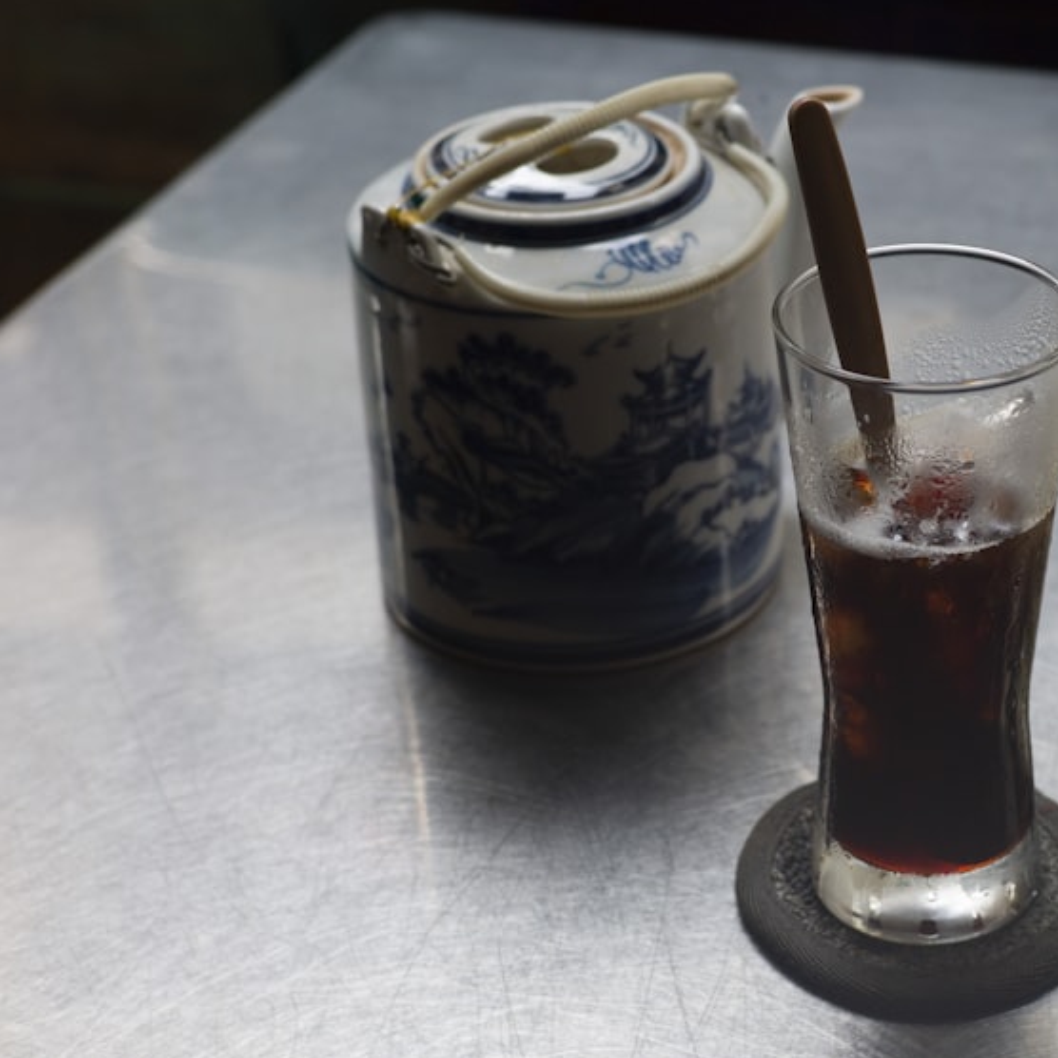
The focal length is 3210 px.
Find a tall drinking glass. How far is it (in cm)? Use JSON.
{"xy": [927, 577], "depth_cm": 83.5}
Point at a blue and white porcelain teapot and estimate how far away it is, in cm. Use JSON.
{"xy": [577, 372], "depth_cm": 92.6}
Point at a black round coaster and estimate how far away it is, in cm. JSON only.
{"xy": [920, 967], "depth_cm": 87.1}
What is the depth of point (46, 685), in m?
0.98
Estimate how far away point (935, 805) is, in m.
0.87
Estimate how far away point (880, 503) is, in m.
0.84
